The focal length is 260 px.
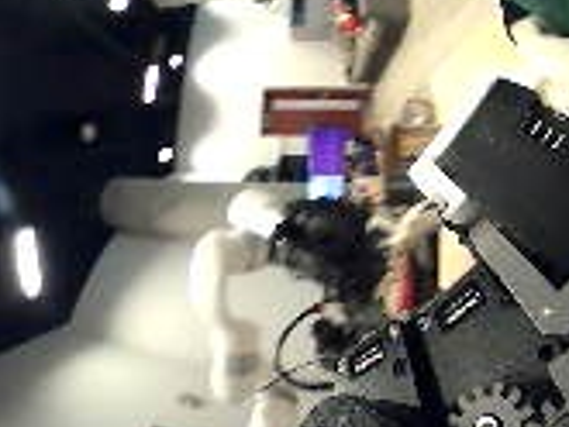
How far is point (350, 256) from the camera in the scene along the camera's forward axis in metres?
0.329

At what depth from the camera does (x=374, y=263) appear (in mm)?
318

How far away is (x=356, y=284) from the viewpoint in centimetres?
32.9

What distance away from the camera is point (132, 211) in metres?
2.604

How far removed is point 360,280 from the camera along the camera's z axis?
1.075ft

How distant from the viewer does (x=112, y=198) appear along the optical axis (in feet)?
8.687
